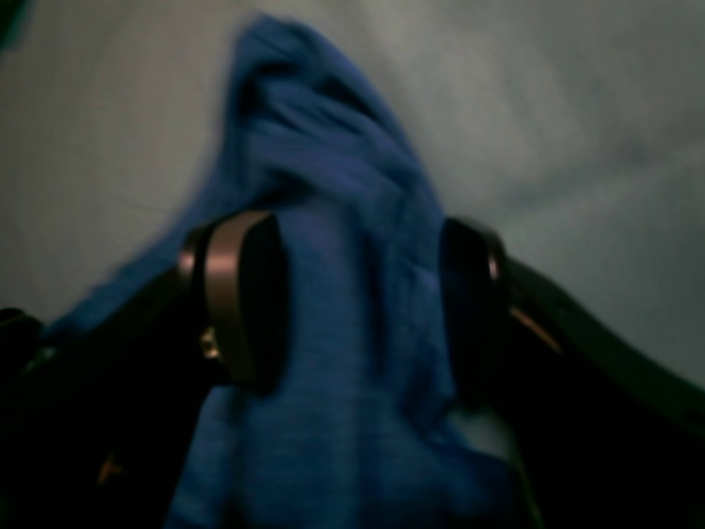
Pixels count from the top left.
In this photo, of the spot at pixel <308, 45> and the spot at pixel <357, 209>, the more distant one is the spot at pixel <308, 45>.
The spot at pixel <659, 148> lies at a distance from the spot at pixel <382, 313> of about 0.088 metres.
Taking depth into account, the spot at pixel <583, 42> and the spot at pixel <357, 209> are 0.083 metres apart.
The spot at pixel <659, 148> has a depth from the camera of 0.104 metres.
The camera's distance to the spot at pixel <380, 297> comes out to 0.132 metres.
